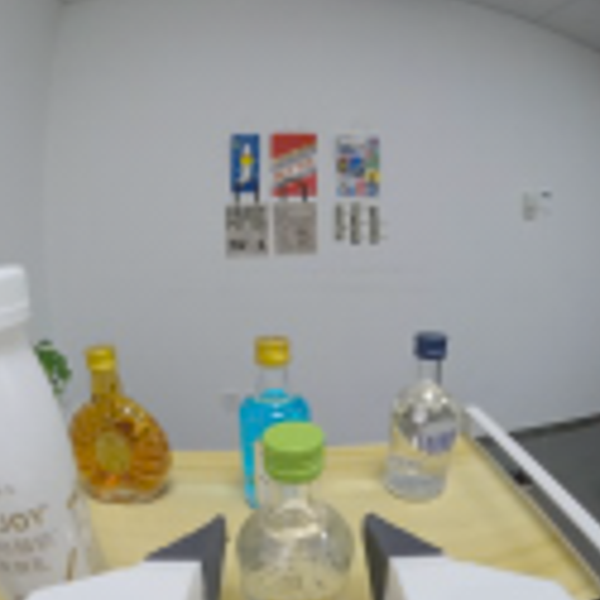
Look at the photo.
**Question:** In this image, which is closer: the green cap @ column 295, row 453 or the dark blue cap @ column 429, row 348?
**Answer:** green cap

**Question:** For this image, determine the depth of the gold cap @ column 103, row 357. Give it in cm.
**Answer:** 20.5

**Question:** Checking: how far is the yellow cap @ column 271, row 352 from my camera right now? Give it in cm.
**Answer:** 20.9

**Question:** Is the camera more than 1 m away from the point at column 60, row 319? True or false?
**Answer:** true

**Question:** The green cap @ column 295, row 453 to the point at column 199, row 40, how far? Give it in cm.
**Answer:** 209.9

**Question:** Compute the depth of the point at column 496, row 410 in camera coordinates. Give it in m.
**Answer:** 2.181

